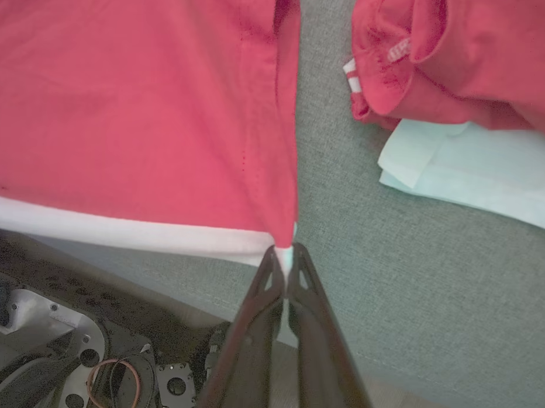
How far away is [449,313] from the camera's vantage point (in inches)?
6.63

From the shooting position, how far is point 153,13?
167 mm

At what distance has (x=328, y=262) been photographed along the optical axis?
0.174m

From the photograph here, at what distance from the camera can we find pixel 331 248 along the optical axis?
173 mm

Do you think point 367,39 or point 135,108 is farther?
point 135,108

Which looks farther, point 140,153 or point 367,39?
point 140,153

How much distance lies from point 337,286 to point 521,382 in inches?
5.40

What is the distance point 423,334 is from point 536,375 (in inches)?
3.15

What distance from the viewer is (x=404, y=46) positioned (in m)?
0.133

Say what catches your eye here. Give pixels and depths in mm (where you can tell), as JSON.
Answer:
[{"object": "crumpled red garment", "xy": [492, 66]}, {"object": "label", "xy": [399, 50], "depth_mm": 135}]

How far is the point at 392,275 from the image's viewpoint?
0.559ft

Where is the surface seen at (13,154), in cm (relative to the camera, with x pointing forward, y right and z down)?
(17.9, -15.8, -3.0)

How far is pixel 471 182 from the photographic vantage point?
0.153m

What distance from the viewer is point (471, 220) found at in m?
0.164

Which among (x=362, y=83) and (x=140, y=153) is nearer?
(x=362, y=83)

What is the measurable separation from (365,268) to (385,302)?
0.084 feet

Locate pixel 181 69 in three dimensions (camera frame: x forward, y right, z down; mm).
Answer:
(166, -50, -74)

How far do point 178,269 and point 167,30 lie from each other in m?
0.140
